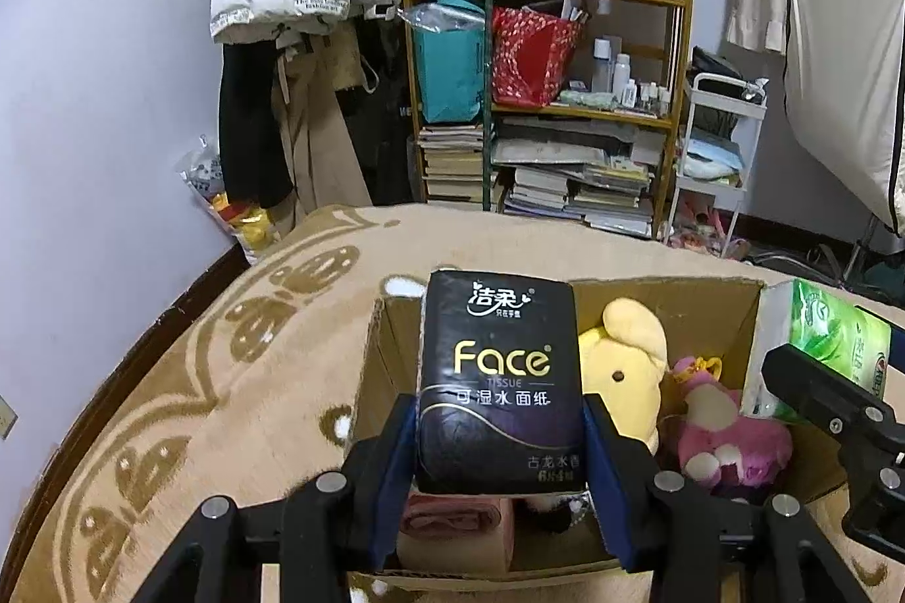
Question: How much is the width of the black plastic-wrapped pack at (497, 384) in meters? Just the number.
Answer: 0.045

Question: Estimate how far from the lens the plush toys at (636, 370) is. Report lengths in meters. Just the number.
Answer: 0.217

Question: From where the camera stands, is the black plastic-wrapped pack at (497, 384) or the open brown cardboard box at (702, 299) closer?
Answer: black plastic-wrapped pack

